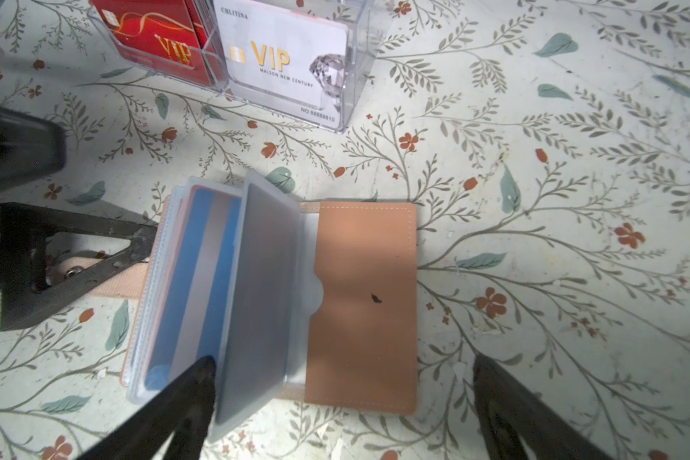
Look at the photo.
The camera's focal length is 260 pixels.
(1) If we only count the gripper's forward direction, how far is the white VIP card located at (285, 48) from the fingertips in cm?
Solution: Approximately 12.1cm
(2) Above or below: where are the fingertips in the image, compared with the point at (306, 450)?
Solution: Above
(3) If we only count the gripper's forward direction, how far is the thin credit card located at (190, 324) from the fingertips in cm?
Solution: Approximately 2.8cm
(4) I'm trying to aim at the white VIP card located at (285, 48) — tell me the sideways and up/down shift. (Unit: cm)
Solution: Left: 3.5cm, up: 10.6cm
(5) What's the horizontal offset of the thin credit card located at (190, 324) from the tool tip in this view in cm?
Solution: Left: 7.2cm
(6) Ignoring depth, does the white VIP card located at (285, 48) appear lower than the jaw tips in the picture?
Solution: No
